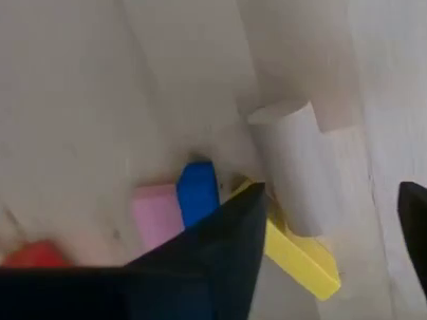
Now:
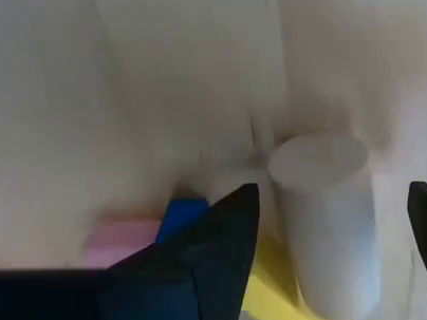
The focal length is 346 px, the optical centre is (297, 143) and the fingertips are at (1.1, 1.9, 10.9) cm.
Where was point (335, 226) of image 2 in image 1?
[299, 158]
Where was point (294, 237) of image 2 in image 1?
[271, 166]
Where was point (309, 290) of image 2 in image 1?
[289, 210]
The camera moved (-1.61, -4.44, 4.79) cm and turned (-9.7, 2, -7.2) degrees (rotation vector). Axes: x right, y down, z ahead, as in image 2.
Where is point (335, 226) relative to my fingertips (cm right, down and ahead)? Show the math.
In image 1: (299, 158)
Lens distortion: small
With the camera's turn undone = (299, 158) rotated by (9.7, -2, 7.2) degrees = (289, 99)
Disparity in y = 99 - 226 = -127 px
Pixels from centre = 99 - 143 = -44 px
Depth = (focal length · move down - pixels from centre · move ahead) / disparity = (346 · (-4.44) - (-44) · 4.79) / (-127) = (-1536.24 - (-210.76)) / (-127) = -1325.48 / (-127) = 10.4 cm
Right of the camera = (x - centre x) · depth / focal length = (335 - 297) · 10.4 / 346 = 1.1 cm
Down from the camera = (y - centre y) · depth / focal length = (226 - 143) · 10.4 / 346 = 2.5 cm
Offset = (right, down, depth) - fingertips = (1.1, 2.5, 10.4) - (1.1, 1.9, 10.9) = (0.0, 0.6, -0.5) cm
Between the fingers? yes
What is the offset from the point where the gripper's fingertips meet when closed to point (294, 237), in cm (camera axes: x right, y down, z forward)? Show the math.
In image 1: (271, 166)
Lens distortion: small
With the camera's turn undone = (271, 166) rotated by (9.7, -2, 7.2) degrees = (260, 103)
Disparity in y = 103 - 237 = -134 px
Pixels from centre = 103 - 143 = -40 px
Depth = (focal length · move down - pixels from centre · move ahead) / disparity = (346 · (-4.44) - (-40) · 4.79) / (-134) = (-1536.24 - (-191.6)) / (-134) = -1344.64 / (-134) = 10.0 cm
Right of the camera = (x - centre x) · depth / focal length = (294 - 297) · 10.0 / 346 = -0.1 cm
Down from the camera = (y - centre y) · depth / focal length = (237 - 143) · 10.0 / 346 = 2.7 cm
Offset = (right, down, depth) - fingertips = (-0.1, 2.7, 10.0) - (1.1, 1.9, 10.9) = (-1.2, 0.8, -0.9) cm
Between the fingers? yes
